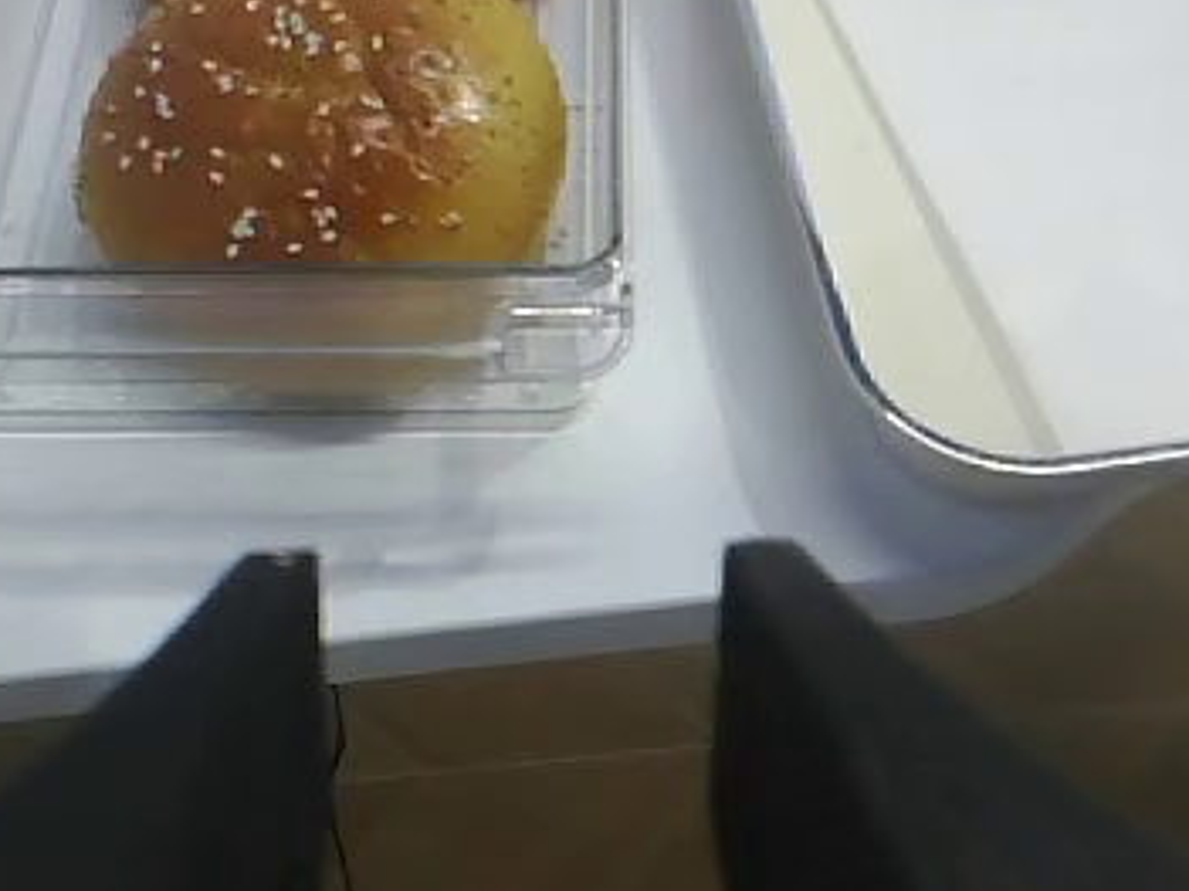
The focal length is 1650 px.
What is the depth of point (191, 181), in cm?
29.2
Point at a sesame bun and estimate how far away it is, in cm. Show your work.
Pixel: (316, 103)
Endpoints: (93, 99), (564, 99)
Size in pixels = 564 - 93 = 471 px
Actual size ≈ 8.7 cm
Distance from the camera = focal length × actual size / size in pixels = 1650 × 8.7 / 471 = 30.5 cm
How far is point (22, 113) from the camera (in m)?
0.352
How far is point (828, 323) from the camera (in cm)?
28.1
